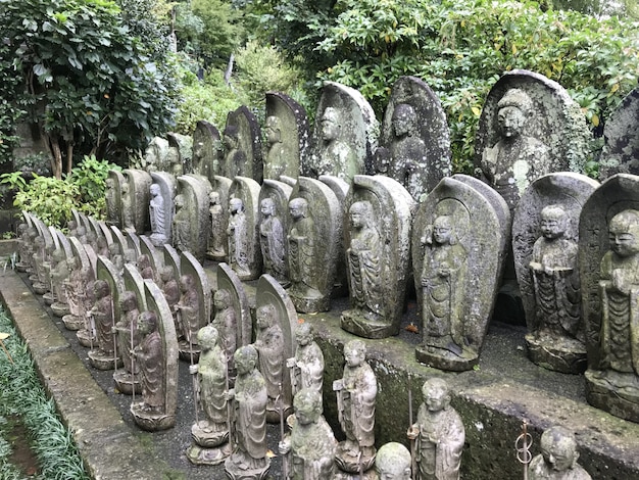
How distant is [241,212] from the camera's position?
630cm

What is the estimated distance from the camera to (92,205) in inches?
443

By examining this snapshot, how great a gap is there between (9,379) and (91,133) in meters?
7.87

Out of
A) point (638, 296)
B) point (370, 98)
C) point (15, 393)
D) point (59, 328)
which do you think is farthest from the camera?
point (370, 98)

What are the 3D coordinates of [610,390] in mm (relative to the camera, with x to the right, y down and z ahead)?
(1590, 821, 2992)

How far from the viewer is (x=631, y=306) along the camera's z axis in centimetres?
294

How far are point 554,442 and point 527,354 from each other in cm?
164

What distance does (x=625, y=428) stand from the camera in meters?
2.86

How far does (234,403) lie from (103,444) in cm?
107

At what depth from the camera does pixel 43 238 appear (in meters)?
7.86

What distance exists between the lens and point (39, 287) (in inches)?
302

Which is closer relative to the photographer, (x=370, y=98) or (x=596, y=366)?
(x=596, y=366)

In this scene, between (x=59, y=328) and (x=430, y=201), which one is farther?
(x=59, y=328)

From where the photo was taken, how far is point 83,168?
11812 millimetres

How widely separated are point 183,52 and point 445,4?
46.8 feet

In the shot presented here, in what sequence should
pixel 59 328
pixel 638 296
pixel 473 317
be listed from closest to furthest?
pixel 638 296 < pixel 473 317 < pixel 59 328

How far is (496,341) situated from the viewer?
4.14 metres

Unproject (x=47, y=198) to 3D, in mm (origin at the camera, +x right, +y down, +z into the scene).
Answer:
(-5228, -794, 10539)

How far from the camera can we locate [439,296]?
3754mm

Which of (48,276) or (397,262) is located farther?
(48,276)

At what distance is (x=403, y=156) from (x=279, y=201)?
1.38 m

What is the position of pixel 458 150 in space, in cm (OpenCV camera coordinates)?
(210, -134, 826)

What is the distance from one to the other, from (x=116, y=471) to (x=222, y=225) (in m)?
3.92
